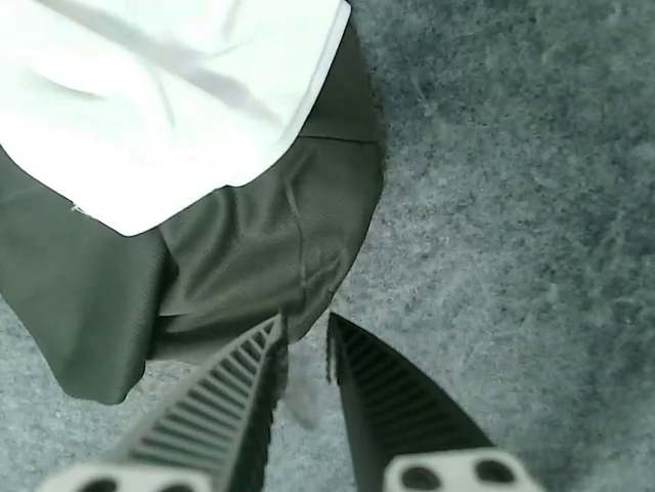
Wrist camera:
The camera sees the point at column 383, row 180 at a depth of 0.184 m.
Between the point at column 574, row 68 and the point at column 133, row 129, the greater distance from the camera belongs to the point at column 574, row 68.
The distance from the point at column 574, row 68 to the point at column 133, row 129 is 0.165 m.
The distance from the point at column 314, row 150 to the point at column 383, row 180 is 0.033 m.
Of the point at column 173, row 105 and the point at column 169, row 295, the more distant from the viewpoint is the point at column 169, row 295.
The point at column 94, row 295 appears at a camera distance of 0.188 m.
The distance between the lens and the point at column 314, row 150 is 0.167 m.
